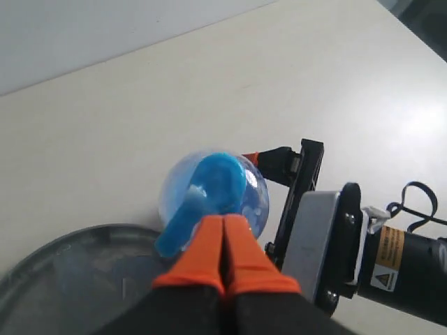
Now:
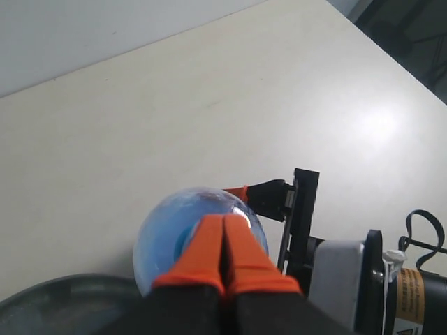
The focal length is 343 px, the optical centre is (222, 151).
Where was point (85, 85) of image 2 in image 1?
[130, 69]
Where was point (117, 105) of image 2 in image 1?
[156, 87]
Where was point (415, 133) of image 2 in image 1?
[446, 124]
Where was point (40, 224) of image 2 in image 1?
[88, 182]
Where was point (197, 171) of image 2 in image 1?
[223, 148]
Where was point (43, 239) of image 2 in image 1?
[91, 194]
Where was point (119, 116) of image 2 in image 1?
[157, 97]
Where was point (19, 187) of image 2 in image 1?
[73, 151]
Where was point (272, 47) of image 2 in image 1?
[303, 37]
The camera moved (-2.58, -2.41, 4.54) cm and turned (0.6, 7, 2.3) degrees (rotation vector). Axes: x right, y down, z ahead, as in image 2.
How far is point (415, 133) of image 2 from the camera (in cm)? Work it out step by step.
Same point in image 1: (446, 124)
Lens distortion: small
With the camera's turn undone = (446, 124) rotated by (-0.6, -7, -2.3) degrees = (389, 122)
Disparity in x = 389 - 415 = -26 px
Pixels from centre = 389 - 222 = 167 px
Depth = (focal length * move right - pixels from centre * move ahead) / disparity = (343 * (-2.58) - 167 * 4.54) / (-26) = (-884.94 - 758.18) / (-26) = -1643.12 / (-26) = 63.2 cm
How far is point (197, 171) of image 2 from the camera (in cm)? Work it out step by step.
Same point in image 1: (223, 148)
Lens distortion: small
With the camera's turn undone = (223, 148) rotated by (-0.6, -7, -2.3) degrees = (181, 152)
Disparity in y = 152 - 171 = -19 px
Pixels from centre = 152 - 151 = 1 px
Depth = (focal length * move down - pixels from centre * move ahead) / disparity = (343 * (-2.41) - 1 * 4.54) / (-19) = (-826.63 - 4.54) / (-19) = -831.17 / (-19) = 43.7 cm
